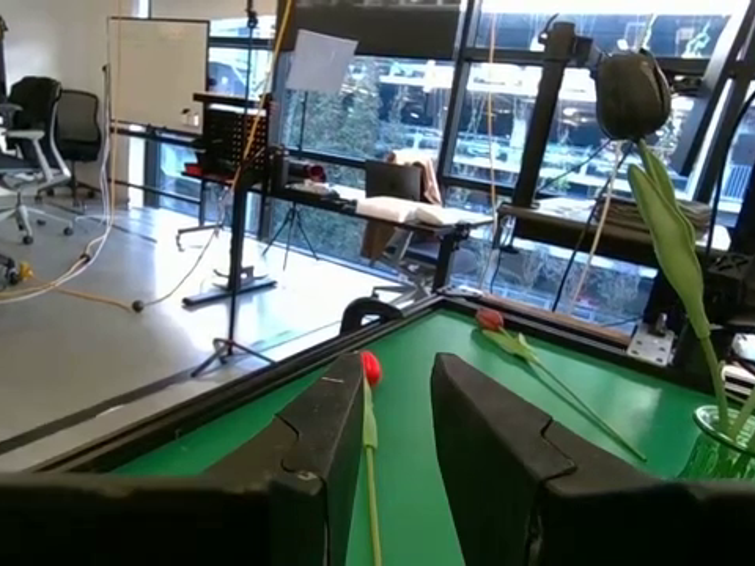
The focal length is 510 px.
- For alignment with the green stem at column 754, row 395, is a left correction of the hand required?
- no
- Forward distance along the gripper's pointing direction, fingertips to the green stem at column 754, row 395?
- 5.9 in
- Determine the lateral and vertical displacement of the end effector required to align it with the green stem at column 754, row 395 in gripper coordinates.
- right 8.5 in / down 3.9 in
